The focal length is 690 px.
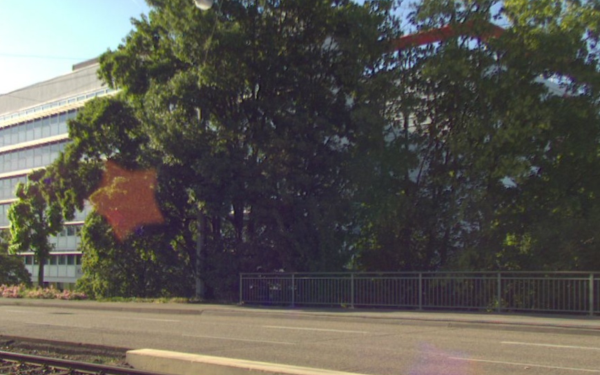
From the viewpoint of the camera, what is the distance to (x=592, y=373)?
10614 millimetres

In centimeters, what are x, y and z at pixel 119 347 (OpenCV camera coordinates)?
(-344, 297, 1269)

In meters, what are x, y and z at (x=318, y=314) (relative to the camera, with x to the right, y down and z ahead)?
(0.57, 3.96, 22.14)

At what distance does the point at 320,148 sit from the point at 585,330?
590 inches

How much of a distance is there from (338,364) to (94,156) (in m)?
21.4

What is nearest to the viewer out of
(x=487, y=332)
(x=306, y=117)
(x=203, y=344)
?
(x=203, y=344)

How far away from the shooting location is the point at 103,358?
1076cm

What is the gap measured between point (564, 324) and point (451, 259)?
8.40 m

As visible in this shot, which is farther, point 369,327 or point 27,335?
point 369,327

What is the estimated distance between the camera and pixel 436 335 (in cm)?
1650

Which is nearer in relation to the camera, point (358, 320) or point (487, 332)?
point (487, 332)

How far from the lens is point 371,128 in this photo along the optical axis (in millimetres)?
28894

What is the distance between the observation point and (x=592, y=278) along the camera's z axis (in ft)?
65.8

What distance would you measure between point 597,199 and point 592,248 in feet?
13.7

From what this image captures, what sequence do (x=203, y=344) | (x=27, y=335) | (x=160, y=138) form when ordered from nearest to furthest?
(x=203, y=344), (x=27, y=335), (x=160, y=138)

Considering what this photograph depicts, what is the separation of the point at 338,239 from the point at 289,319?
6.94 m

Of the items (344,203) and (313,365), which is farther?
(344,203)

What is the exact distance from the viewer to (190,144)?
26.7m

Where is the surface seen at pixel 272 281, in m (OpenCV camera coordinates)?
(-1.06, 3.41, 25.74)

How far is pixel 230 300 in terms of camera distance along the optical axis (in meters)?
27.5

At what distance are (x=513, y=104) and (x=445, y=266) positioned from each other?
5.87 metres

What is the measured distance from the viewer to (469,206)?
85.3ft

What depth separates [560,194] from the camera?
25.0m
